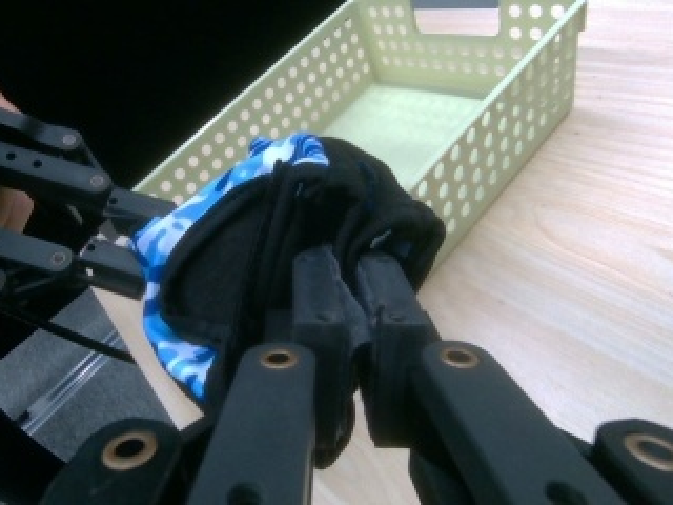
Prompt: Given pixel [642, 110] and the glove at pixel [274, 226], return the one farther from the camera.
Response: Probably pixel [642, 110].

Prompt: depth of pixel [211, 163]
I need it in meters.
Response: 0.375 meters, roughly.

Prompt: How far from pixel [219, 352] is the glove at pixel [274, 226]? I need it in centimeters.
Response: About 3.0 centimeters.

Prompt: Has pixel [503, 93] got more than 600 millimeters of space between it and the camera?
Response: Nope.

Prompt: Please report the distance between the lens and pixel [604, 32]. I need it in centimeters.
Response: Estimated at 37.2 centimeters.

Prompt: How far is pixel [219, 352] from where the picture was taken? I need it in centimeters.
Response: Estimated at 9.7 centimeters.

